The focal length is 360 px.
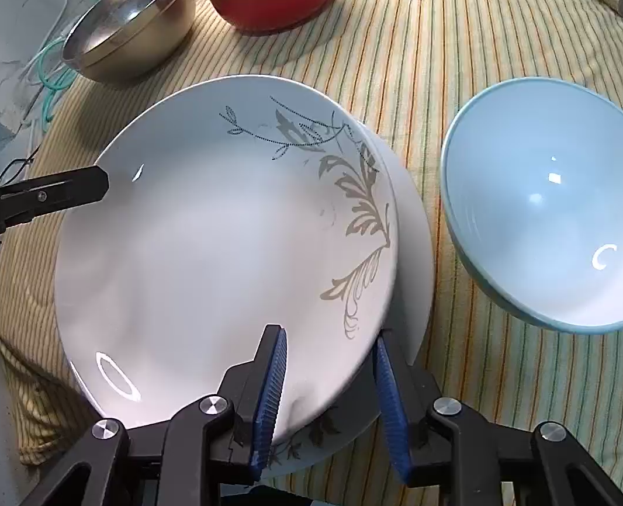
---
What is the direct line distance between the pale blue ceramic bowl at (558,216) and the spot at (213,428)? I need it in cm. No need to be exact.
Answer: Roughly 17 centimetres.
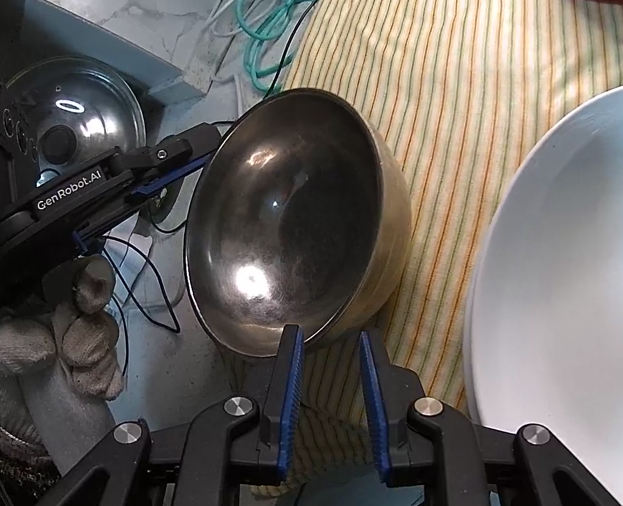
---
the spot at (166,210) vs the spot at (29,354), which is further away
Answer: My answer is the spot at (166,210).
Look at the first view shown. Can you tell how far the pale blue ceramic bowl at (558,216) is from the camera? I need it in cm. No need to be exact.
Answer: Approximately 14 centimetres.
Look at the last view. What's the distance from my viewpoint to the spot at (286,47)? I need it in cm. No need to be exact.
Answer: Approximately 35 centimetres.
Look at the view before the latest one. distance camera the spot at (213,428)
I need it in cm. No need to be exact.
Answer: 7 centimetres.
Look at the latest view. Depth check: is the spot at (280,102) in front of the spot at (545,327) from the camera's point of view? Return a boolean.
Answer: False
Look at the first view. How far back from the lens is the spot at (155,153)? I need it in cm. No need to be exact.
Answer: Maybe 19 centimetres.
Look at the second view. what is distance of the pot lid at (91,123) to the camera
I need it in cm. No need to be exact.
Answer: Its depth is about 49 centimetres.
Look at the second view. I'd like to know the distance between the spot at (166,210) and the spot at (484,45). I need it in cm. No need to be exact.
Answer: They're about 41 centimetres apart.
